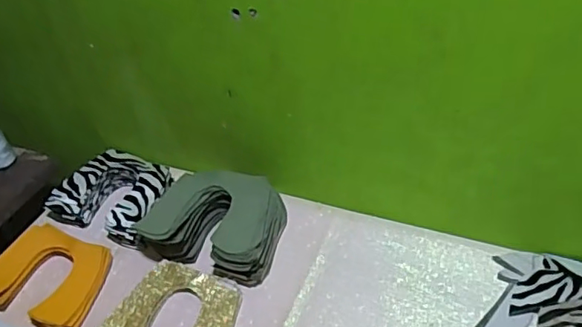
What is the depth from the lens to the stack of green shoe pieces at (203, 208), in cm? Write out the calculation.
Opposite edges: (136, 223), (270, 269)
Real size across the line of sight ≈ 19.4 cm
Size in pixels = √((270 − 136)² + (269 − 223)²) = 142 px
Focal length ≈ 550 px
Distance = focal length × real size / size in pixels = 550 × 19.4 / 142 = 75.1 cm
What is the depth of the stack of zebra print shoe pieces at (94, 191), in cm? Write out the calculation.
Opposite edges: (45, 207), (173, 179)
Real size across the line of sight ≈ 19.6 cm
Size in pixels = √((173 − 45)² + (207 − 179)²) = 131 px
Distance = focal length × real size / size in pixels = 550 × 19.6 / 131 = 82.3 cm
